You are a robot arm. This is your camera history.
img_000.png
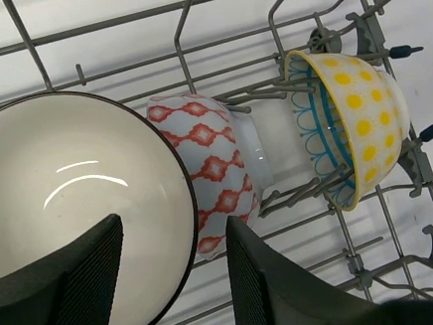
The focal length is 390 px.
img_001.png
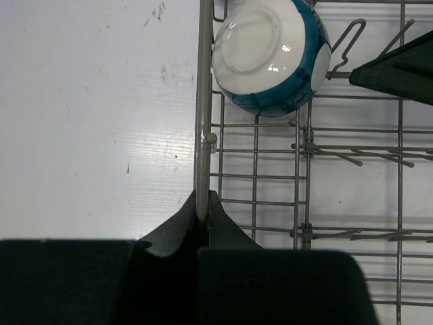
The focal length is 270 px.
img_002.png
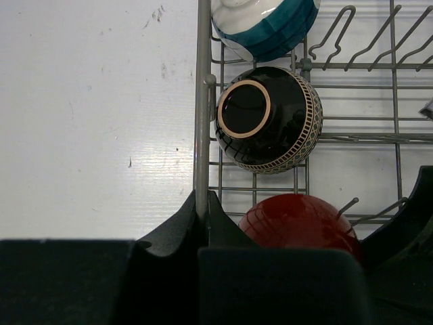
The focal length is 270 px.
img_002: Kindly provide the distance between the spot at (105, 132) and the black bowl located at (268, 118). About 23.6 cm
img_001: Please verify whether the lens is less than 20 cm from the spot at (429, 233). No
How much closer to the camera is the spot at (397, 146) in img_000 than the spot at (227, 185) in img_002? 8.9 cm
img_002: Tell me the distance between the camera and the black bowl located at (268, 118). About 22.4 cm
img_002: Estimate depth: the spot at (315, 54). About 34.5 cm
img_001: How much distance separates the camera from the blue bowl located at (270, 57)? About 21.9 cm
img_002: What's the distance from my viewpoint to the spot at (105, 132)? About 35.7 cm
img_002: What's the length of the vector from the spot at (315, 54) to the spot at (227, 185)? About 20.8 cm
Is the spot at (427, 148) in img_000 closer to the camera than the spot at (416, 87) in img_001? No
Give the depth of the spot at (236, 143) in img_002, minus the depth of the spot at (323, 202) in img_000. -12.2 cm
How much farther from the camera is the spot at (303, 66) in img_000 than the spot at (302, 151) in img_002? 5.6 cm
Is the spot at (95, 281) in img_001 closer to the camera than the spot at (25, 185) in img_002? Yes
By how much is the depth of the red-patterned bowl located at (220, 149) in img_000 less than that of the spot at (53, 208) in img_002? 12.6 cm
